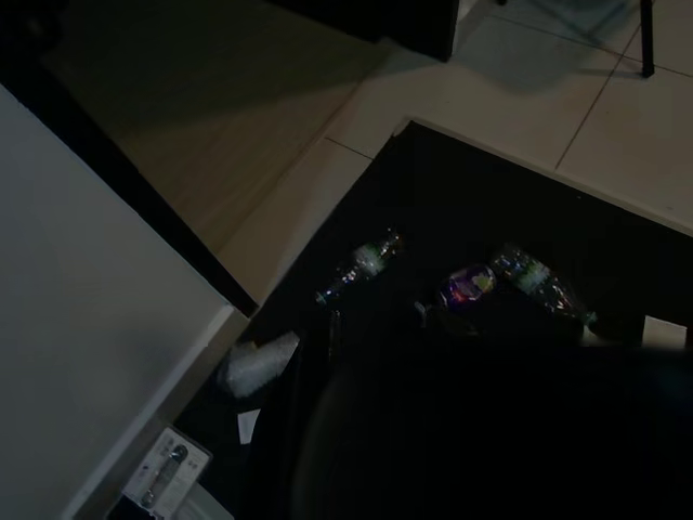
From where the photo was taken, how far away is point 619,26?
97.7 cm

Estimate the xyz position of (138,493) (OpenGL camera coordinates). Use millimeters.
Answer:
(-317, -354, -676)

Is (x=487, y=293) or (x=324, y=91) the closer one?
(x=487, y=293)

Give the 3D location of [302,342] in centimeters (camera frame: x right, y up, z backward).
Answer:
(-1.4, -2.6, -14.0)

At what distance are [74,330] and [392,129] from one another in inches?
27.87

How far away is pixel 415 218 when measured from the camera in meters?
0.834

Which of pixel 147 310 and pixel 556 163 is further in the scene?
pixel 556 163

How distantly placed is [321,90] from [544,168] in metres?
0.519

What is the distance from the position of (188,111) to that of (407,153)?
52.9 centimetres

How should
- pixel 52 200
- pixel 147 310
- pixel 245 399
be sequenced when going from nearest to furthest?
pixel 52 200
pixel 147 310
pixel 245 399

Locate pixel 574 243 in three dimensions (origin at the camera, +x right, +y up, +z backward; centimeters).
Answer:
(40.3, 3.3, -77.1)

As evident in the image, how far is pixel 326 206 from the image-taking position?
880 mm

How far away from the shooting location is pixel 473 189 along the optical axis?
847mm

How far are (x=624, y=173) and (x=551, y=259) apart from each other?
238 millimetres

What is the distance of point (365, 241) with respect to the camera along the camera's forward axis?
82.6cm

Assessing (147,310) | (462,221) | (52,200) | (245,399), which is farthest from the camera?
(462,221)

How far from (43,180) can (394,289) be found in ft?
1.784

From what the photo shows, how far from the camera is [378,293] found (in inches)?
30.62

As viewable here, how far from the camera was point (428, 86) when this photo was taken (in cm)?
98.2

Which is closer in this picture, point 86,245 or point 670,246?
point 86,245

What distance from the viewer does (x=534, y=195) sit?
0.823 meters

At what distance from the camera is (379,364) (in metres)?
0.085

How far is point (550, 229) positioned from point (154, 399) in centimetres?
71.8
